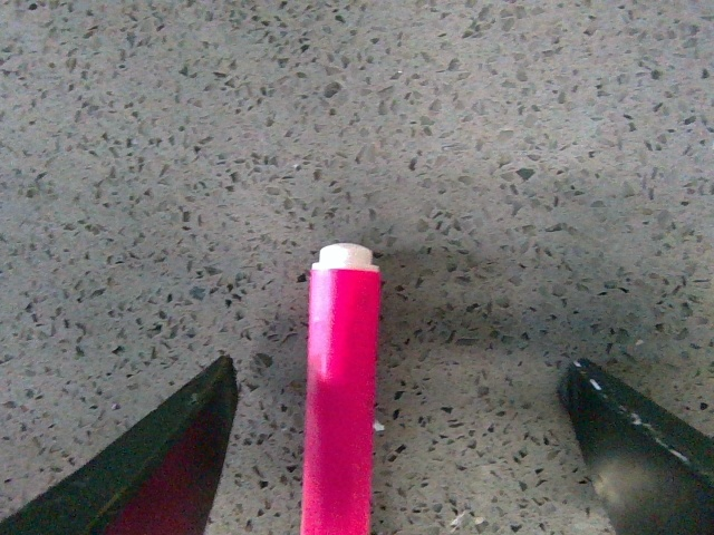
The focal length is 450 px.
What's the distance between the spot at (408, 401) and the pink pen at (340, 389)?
about 2.0 cm

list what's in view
A pink stick-like object with a white end, a grey speckled surface, and two dark gripper fingers.

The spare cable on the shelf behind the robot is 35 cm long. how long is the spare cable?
The spare cable is 35 cm long.

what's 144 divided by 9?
144 divided by 9 is 16.

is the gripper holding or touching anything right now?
No, the fingers are open and don't appear to be touching anything.

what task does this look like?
Probably picking something up

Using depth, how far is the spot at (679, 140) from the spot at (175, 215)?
about 12.2 cm

